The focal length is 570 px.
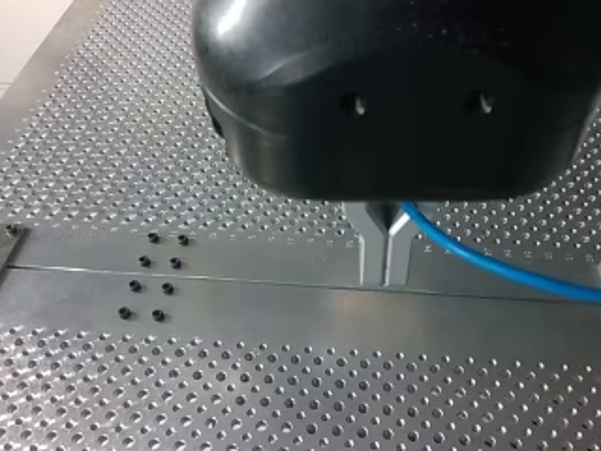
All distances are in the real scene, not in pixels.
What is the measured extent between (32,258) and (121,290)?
0.101 m

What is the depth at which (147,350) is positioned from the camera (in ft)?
1.644

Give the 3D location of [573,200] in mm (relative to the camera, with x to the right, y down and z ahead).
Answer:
(297, -28, 604)

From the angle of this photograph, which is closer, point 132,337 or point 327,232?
point 132,337

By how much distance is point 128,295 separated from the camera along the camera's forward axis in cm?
54.1

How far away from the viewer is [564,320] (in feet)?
1.654

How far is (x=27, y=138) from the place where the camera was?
70.2 centimetres

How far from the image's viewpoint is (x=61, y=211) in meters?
0.619

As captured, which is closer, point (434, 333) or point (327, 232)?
point (434, 333)

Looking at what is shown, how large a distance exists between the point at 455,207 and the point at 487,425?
241 mm

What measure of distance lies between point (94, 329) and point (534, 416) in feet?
1.252

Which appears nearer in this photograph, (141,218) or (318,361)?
(318,361)

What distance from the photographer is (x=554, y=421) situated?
442mm

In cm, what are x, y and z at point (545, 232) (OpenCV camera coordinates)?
(25.3, 0.7, 57.5)

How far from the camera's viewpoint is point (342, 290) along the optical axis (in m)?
0.536

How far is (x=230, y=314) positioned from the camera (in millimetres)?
523

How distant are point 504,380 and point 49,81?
0.666 m

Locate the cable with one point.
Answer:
(538, 277)
